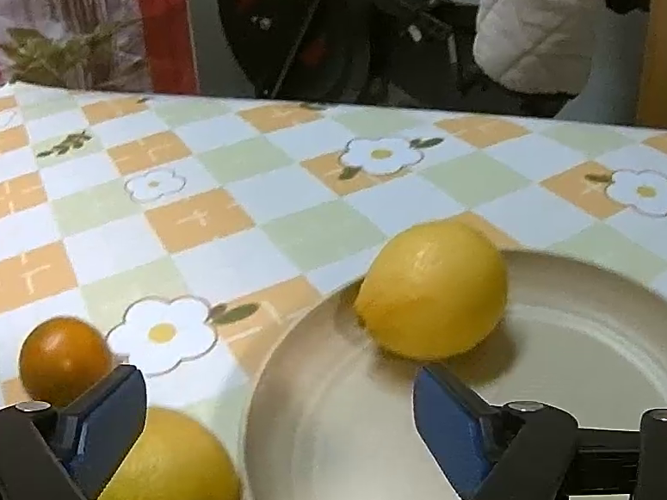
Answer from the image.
Which side of the orange @ (62, 359) is the midpoint between the orange @ (62, 359) and the large yellow fruit @ (435, 289), left or right?
Answer:
right
Between saying the orange @ (62, 359) is on the photo's right and saying it is on the photo's left, which is accurate, the second or the first?
Answer:
the second
